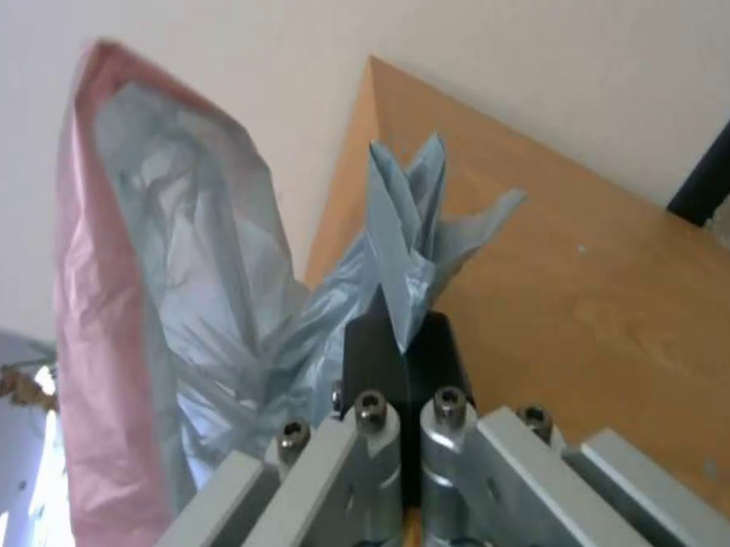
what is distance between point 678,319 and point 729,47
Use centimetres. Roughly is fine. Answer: 30 cm
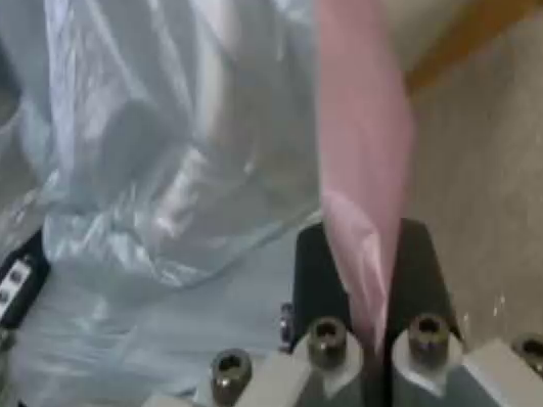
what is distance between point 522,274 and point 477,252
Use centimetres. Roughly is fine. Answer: 5 cm
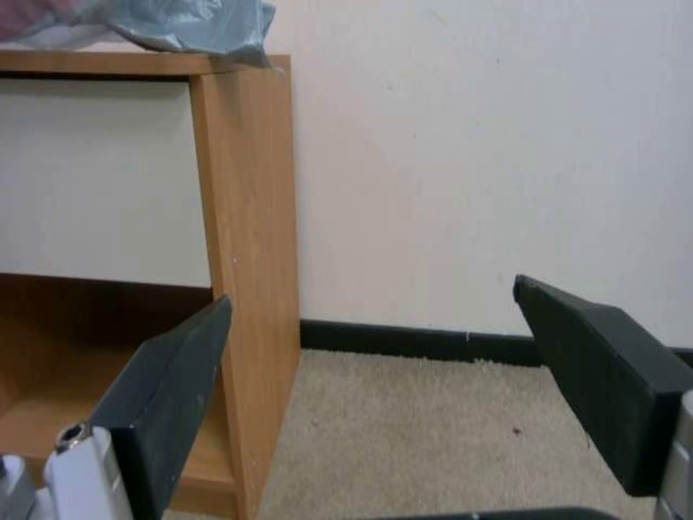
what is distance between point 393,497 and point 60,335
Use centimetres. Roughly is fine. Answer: 61 cm
